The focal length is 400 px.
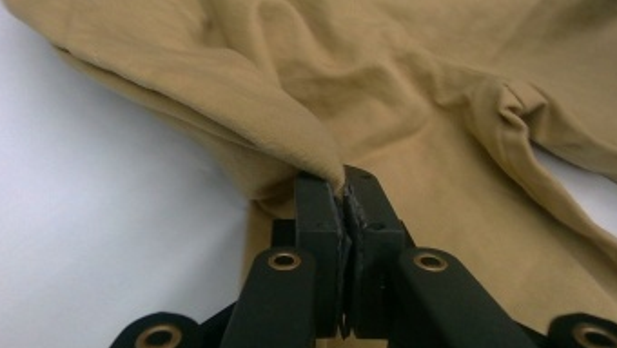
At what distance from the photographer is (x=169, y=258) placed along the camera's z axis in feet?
0.42

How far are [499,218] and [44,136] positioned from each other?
169 mm

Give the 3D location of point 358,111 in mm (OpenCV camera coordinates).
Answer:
(19, -24, 149)

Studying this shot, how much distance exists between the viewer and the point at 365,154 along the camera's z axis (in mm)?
142

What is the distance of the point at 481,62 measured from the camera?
18.0 centimetres

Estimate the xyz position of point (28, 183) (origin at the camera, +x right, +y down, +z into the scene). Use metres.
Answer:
(-0.101, 0.004, 0.139)

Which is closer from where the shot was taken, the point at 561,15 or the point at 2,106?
the point at 2,106

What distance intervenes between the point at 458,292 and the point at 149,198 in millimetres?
111

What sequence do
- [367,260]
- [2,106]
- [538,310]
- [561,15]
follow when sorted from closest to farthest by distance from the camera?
1. [367,260]
2. [538,310]
3. [2,106]
4. [561,15]

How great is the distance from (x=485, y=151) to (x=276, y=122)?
0.10 meters

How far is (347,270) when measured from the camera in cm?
8.2

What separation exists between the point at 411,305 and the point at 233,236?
78mm

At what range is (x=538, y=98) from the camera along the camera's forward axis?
157mm

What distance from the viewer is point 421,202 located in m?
0.13

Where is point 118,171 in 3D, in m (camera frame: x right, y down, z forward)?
(-0.070, -0.001, 0.144)

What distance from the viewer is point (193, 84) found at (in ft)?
0.31

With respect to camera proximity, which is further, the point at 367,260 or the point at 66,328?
the point at 66,328

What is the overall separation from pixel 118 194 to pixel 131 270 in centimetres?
3.0

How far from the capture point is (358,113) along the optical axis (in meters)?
0.15

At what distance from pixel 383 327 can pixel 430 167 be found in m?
0.08

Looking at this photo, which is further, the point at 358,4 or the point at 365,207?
the point at 358,4

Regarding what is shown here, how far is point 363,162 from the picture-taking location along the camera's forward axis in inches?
5.50

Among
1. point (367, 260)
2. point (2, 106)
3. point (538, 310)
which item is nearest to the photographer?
point (367, 260)
